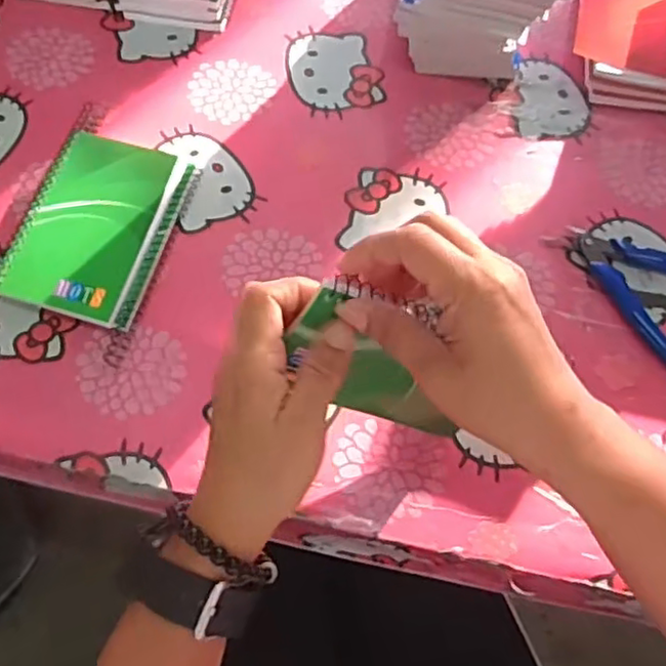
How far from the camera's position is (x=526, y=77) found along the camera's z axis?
53.3 centimetres

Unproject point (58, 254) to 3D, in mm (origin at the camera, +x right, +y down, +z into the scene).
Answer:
(-179, -51, 429)

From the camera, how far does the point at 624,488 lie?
0.28 metres

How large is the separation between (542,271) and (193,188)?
9.94 inches

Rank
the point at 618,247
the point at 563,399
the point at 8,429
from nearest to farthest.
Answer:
the point at 563,399, the point at 8,429, the point at 618,247

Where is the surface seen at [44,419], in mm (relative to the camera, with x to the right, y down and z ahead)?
(-177, 53, 407)

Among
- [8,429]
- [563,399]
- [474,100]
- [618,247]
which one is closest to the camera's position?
[563,399]

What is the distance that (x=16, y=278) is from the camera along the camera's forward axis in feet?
1.39

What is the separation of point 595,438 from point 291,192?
0.28m

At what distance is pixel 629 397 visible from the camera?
17.04 inches

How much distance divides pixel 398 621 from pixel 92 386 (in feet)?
0.93

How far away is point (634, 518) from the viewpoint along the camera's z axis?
28.2 cm

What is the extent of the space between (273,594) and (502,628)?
172 mm

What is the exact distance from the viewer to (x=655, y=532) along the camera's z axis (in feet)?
0.92

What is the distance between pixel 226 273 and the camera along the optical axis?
0.45 m

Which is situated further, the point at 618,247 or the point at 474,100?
the point at 474,100

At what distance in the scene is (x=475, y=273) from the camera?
0.885 ft

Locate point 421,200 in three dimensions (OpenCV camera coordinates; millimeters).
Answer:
(64, -97, 483)

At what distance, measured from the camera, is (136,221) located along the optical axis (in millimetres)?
444

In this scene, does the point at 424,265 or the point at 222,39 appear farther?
the point at 222,39

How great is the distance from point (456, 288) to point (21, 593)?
3.342ft

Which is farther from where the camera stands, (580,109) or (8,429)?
(580,109)

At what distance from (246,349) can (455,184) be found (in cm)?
25.6
